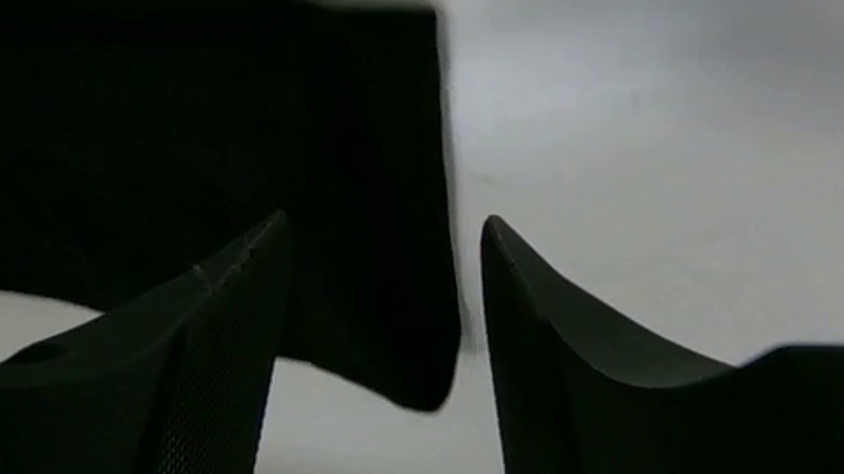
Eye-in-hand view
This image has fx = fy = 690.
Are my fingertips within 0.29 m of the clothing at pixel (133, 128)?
yes
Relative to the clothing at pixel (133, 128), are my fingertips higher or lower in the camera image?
lower
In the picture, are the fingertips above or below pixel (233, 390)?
above
